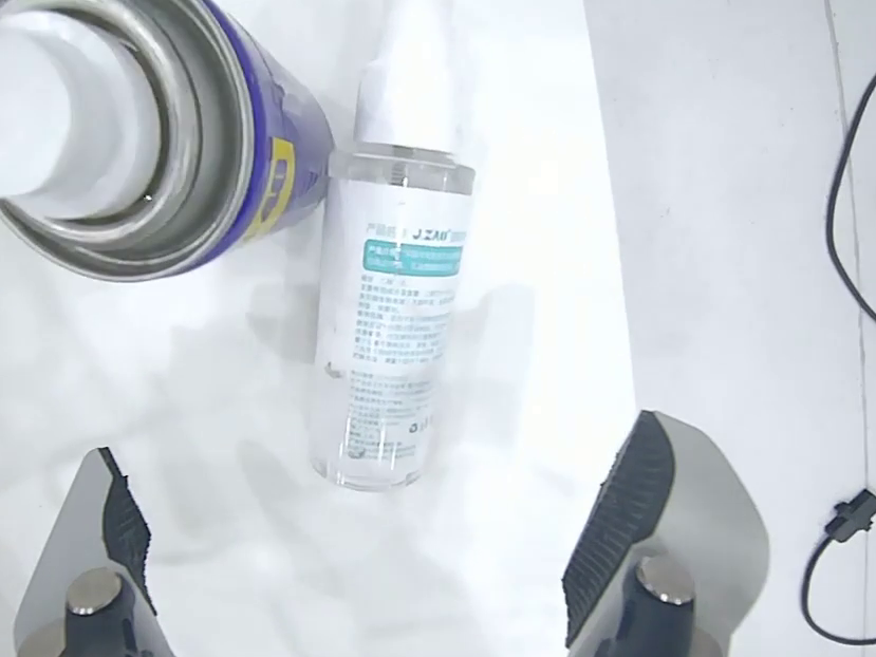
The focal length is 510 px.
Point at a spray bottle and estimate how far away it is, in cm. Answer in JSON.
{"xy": [398, 198], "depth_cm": 13.1}
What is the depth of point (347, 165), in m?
0.135
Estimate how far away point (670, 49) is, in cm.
59.6
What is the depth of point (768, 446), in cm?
78.9
